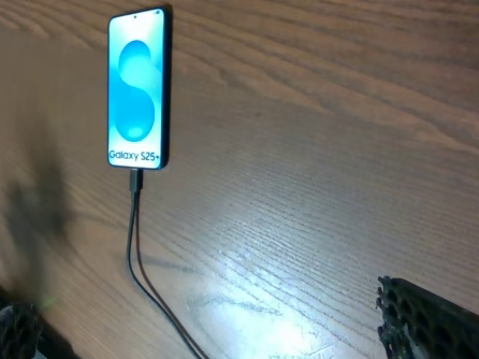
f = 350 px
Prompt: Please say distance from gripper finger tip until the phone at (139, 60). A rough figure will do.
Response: The fingertips are 31 centimetres from the phone at (139, 60).

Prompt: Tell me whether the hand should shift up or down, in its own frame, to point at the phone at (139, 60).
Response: For pointing at the phone at (139, 60), the required vertical shift in the tool frame is up.

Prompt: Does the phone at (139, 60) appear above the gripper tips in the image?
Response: Yes.

